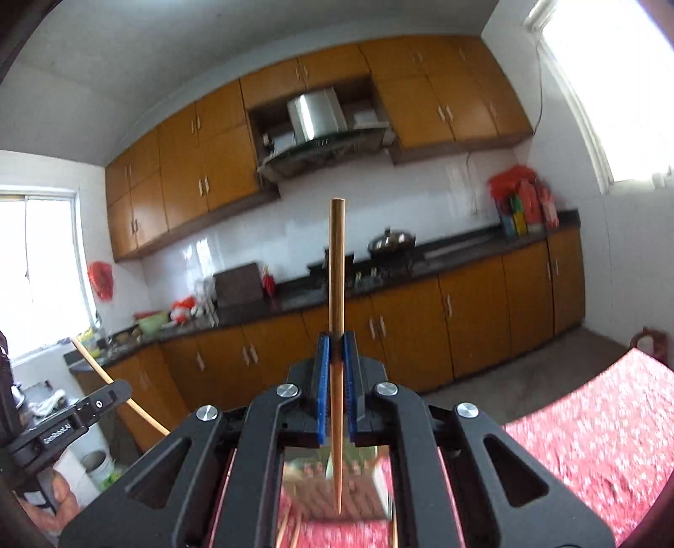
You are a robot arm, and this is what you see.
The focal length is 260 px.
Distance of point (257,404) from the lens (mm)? 70 millimetres
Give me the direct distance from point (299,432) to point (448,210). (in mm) 2023 millimetres
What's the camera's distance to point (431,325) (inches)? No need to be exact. 53 inches
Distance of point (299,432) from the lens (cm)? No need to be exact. 6 centimetres
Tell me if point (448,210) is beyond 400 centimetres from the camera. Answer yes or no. No
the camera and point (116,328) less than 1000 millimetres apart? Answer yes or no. No
